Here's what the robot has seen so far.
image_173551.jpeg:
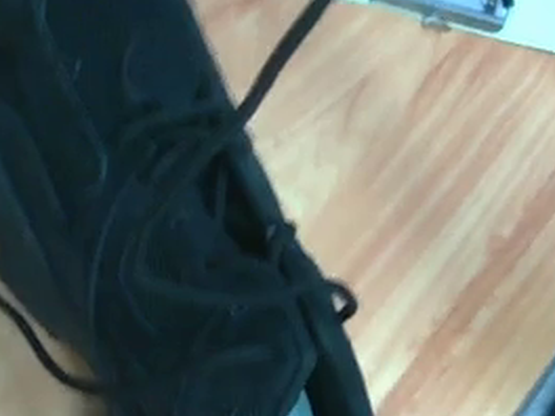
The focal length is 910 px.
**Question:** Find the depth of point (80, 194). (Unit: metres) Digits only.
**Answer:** 0.269

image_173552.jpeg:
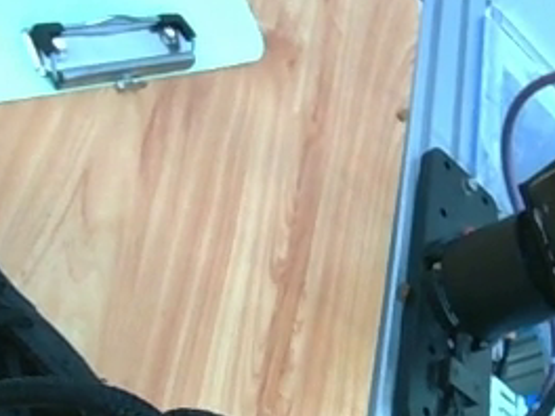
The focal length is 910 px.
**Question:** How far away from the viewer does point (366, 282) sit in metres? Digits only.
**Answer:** 0.506

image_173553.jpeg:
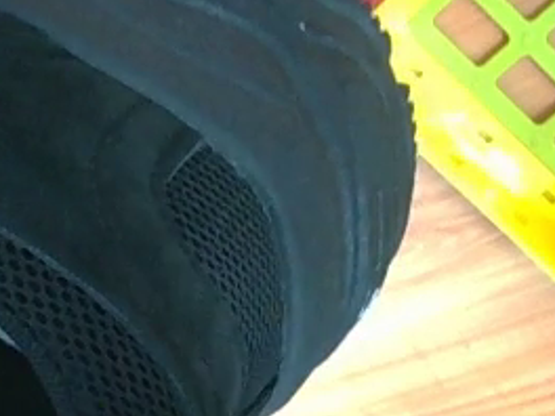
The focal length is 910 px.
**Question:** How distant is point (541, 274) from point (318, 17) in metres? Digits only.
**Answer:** 0.127

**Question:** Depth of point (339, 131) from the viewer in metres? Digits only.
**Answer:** 0.151

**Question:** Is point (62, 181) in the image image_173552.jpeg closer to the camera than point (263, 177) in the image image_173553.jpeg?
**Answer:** no

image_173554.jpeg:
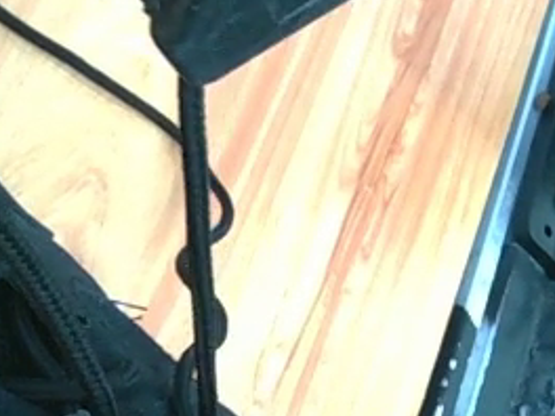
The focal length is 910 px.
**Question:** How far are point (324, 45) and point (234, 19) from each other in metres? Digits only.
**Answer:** 0.298

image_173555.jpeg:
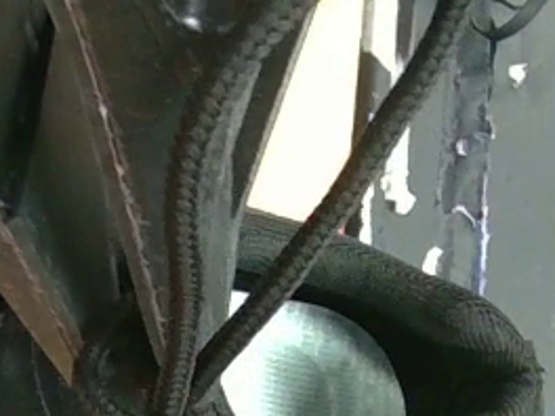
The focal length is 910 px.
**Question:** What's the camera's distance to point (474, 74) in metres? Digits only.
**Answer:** 0.413

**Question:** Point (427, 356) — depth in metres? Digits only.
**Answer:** 0.220

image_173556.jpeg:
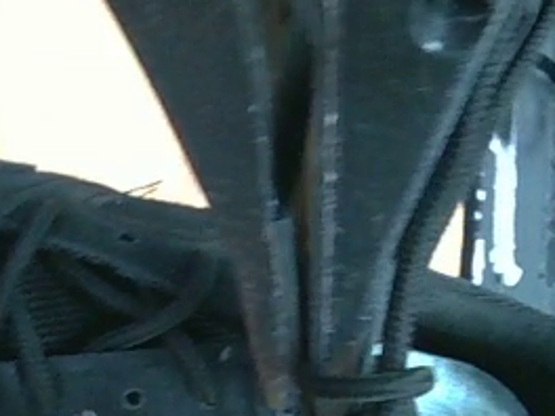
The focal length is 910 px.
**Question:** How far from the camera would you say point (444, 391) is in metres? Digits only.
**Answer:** 0.265

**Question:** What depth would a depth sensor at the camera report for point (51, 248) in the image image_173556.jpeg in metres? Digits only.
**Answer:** 0.173

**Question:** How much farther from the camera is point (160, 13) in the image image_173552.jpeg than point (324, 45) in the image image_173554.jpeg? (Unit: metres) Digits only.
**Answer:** 0.074

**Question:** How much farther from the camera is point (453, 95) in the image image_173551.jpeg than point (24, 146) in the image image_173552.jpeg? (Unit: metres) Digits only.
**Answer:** 0.109

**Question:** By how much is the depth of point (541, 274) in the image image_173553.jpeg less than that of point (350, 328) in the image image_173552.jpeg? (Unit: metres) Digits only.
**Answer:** 0.222

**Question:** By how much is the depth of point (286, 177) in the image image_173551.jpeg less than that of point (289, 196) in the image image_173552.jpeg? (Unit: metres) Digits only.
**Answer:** 0.081

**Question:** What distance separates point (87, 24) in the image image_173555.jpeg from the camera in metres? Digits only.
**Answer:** 0.082

